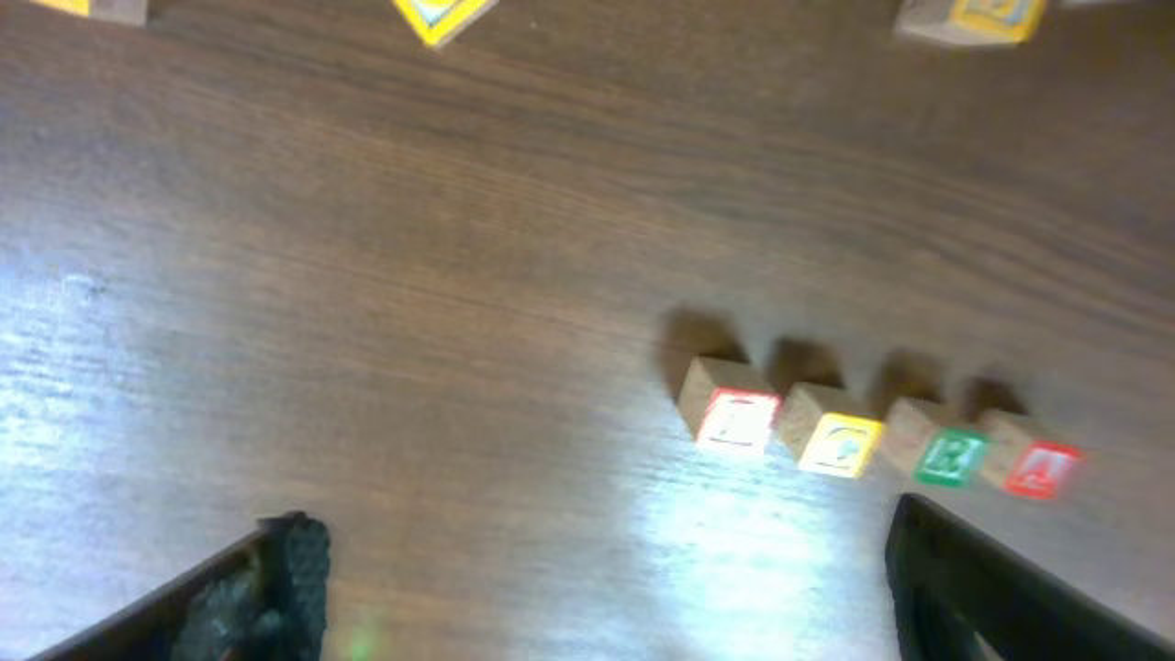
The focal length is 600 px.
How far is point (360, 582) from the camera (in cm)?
29.6
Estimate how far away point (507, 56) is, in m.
0.213
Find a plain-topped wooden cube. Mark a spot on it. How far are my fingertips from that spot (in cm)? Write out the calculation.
Where the fingertips would meet: pixel (583, 542), depth ≈ 9.5 cm
Plain-topped wooden cube: pixel (931, 443), depth ≈ 27.3 cm
Forward = object depth - fingertip depth = 27.3 - 9.5 = 17.8 cm
Right of the fingertips ≈ 15.9 cm
Down from the fingertips ≈ 1.8 cm
Straight-line distance = √(forward² + right² + down²) = √(17.8² + 15.9² + 1.8²) = 23.9 cm
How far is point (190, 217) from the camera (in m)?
0.219
